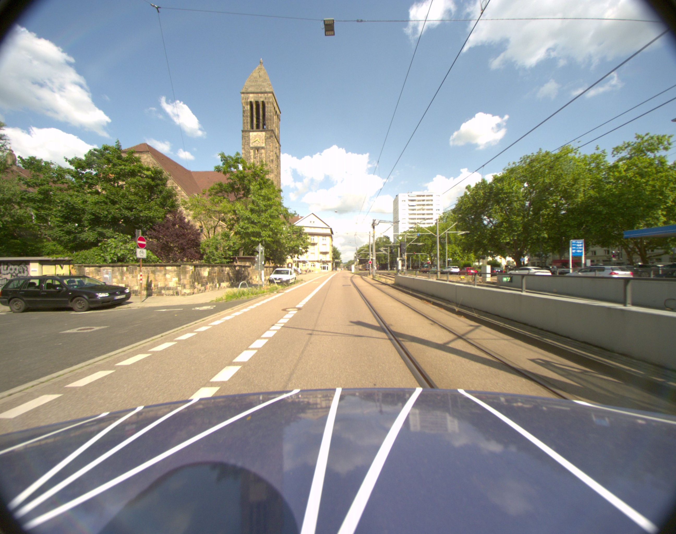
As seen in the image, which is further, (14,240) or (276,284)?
(14,240)

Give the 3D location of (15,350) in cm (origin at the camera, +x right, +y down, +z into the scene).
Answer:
(-749, 185, 548)

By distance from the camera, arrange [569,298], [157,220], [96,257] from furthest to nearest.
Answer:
[157,220] → [96,257] → [569,298]

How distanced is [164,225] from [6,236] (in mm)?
15488

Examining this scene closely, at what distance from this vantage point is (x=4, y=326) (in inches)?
310

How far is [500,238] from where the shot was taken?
4241 centimetres

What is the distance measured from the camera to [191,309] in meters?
10.3

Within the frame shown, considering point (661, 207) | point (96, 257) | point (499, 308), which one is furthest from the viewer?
point (661, 207)

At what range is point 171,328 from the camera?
6.99 metres

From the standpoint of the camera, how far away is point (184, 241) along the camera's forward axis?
1870 centimetres

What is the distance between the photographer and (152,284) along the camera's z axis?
13.4m

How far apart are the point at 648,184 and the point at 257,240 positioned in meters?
58.5

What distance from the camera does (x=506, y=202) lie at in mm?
39853

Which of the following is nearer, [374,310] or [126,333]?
[126,333]

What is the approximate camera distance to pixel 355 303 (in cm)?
1087

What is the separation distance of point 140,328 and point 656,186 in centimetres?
6377

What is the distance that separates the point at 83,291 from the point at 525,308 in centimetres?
1538

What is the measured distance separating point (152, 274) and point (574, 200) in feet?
170

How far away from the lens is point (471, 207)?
45.7 metres

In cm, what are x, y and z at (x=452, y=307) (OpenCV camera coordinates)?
(410, 137, 860)

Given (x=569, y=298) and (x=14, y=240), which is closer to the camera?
(x=569, y=298)

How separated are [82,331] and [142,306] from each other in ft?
14.0

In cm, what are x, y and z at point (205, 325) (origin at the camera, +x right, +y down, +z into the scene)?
(-419, 174, 746)
